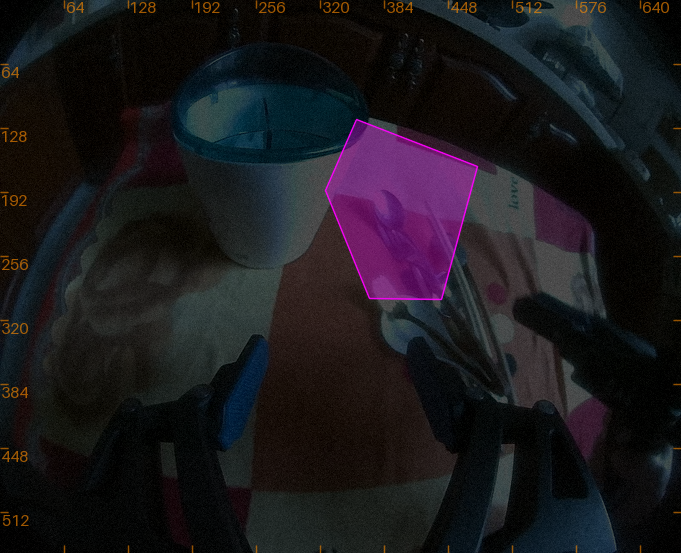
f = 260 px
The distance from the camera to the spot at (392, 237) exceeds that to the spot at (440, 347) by five centimetres.
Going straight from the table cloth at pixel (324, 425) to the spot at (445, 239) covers twenty centimetres.
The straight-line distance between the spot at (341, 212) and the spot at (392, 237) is five centimetres.
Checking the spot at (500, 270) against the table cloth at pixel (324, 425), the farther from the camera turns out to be the spot at (500, 270).
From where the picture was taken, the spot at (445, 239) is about twenty-five centimetres away.
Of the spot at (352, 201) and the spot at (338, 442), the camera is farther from the spot at (352, 201).
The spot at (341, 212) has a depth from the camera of twenty-five centimetres.
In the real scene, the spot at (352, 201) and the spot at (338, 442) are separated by twenty-two centimetres, point to point.
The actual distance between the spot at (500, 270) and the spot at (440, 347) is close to fifteen centimetres.
